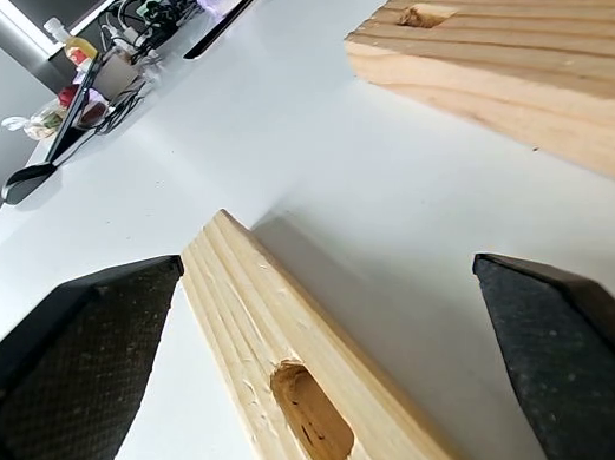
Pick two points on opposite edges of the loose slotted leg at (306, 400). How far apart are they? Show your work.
True size ≈ 3.8 cm
Edges: (256, 449), (359, 351)
Size in pixels = sqrt((359 - 256)^2 + (449 - 351)^2) = 142 px
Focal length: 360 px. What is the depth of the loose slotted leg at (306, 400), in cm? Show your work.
Depth = focal length * true size / size in pixels = 360 * 3.8 / 142 = 9.6 cm
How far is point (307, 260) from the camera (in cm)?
15.8
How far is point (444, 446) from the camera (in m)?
0.076
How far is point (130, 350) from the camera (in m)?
0.074
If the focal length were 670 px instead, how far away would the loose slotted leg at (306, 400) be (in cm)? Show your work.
Depth = focal length * true size / size in pixels = 670 * 3.8 / 142 = 17.9 cm
